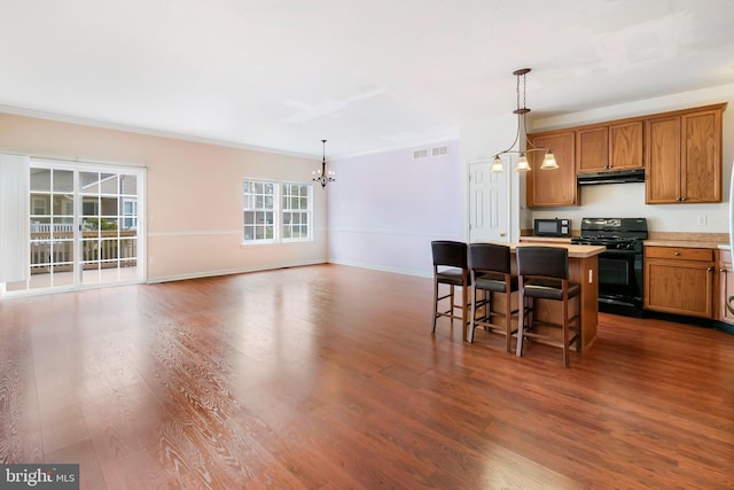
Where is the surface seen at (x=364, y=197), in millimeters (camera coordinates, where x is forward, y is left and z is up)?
(8500, 69, 1128)

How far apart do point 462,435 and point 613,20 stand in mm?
3353

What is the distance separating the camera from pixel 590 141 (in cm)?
490

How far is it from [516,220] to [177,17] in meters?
4.76

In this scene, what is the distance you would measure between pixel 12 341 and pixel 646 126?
24.6 feet

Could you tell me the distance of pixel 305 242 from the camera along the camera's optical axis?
910 cm

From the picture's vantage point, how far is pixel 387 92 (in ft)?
14.8

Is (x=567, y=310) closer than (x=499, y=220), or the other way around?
(x=567, y=310)

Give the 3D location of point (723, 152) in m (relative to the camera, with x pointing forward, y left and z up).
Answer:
(4.16, -4.18, 1.09)

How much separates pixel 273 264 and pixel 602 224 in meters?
6.59

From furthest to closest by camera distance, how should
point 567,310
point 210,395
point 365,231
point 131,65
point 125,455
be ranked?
point 365,231, point 131,65, point 567,310, point 210,395, point 125,455

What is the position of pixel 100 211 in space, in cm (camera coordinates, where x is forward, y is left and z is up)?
(611, 459, 57)

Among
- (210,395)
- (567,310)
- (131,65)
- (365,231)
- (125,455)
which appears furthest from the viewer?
(365,231)

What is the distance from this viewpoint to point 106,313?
4.50m

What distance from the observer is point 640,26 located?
9.74 ft

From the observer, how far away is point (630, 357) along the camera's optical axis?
3105 mm

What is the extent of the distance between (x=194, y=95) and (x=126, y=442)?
4170 millimetres

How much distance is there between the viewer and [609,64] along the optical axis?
144 inches

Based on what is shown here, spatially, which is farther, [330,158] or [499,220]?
[330,158]

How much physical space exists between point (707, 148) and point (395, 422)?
15.7 feet

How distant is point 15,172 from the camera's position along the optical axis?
5176 mm

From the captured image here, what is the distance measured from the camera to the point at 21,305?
192 inches

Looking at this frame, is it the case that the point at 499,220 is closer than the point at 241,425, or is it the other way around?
the point at 241,425
